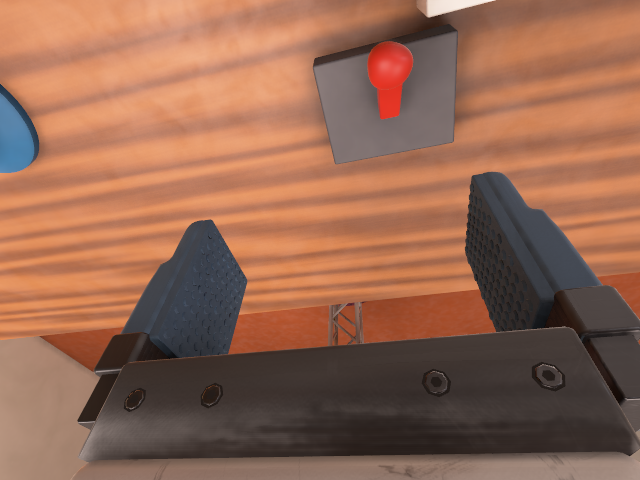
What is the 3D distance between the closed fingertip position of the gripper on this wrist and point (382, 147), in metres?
0.197

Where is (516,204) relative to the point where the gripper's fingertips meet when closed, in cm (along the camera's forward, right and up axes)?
(-3.7, 4.8, 0.8)

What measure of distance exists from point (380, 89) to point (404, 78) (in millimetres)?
22

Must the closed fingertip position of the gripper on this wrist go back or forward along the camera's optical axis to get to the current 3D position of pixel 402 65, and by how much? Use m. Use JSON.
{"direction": "forward", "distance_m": 0.065}

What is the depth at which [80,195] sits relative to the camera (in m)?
0.387

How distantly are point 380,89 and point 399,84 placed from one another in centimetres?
1.8

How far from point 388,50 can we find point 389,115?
77 millimetres

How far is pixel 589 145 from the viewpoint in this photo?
318mm

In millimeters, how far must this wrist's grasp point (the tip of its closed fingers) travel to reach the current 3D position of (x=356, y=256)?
309

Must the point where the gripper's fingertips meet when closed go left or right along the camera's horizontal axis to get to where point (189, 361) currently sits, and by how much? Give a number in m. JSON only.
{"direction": "left", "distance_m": 0.038}

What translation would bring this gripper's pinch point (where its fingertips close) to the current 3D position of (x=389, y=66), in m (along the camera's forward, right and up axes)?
(0.065, 0.033, 0.102)

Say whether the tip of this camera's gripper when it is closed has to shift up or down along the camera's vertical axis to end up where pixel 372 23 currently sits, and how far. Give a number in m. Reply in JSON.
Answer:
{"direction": "up", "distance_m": 0.169}

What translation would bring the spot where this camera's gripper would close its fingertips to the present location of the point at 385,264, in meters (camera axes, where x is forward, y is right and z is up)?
(0.314, 0.080, -0.035)

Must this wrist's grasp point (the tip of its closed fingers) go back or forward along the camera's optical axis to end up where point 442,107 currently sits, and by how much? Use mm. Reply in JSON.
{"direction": "forward", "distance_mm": 144}

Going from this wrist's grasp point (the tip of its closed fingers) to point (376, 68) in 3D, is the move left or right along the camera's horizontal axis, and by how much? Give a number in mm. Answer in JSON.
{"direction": "right", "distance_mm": 26}

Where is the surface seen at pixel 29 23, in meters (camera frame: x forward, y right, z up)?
(0.268, -0.238, 0.177)

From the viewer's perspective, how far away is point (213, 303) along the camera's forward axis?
0.390 feet

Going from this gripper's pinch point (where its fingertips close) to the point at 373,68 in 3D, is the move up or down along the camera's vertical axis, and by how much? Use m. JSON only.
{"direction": "up", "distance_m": 0.103}

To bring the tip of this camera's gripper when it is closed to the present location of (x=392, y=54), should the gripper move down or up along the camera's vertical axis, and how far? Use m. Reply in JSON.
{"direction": "up", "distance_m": 0.107}

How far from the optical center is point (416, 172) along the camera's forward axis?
34.7 centimetres
